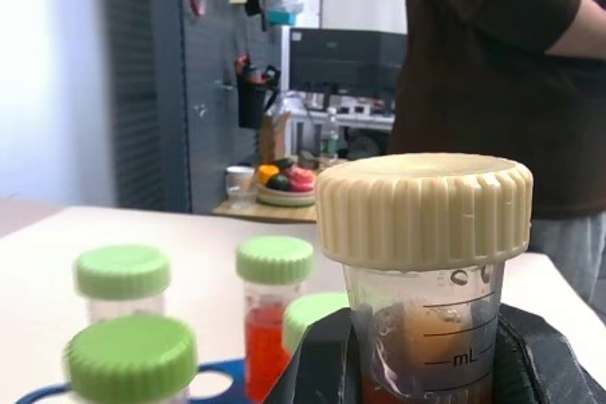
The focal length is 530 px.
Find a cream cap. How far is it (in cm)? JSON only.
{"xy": [397, 211], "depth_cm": 6.7}
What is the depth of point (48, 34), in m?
0.929
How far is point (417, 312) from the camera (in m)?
0.074
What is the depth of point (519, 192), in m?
0.070
